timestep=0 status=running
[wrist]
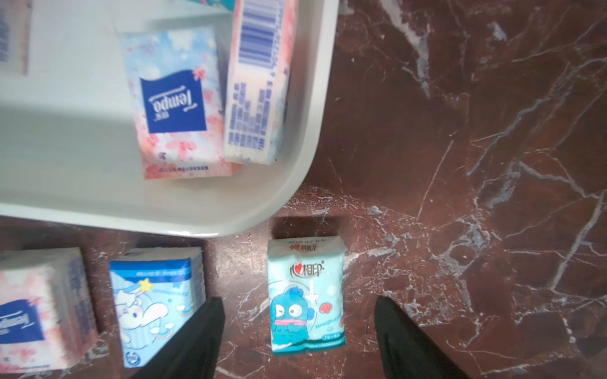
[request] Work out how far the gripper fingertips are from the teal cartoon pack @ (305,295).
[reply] about 1.9 inches
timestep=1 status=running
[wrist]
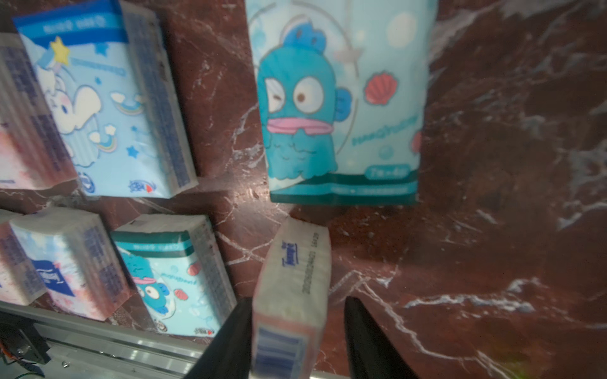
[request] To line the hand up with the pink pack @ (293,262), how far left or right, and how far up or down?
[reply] left: 0.1 inches and up: 0.9 inches
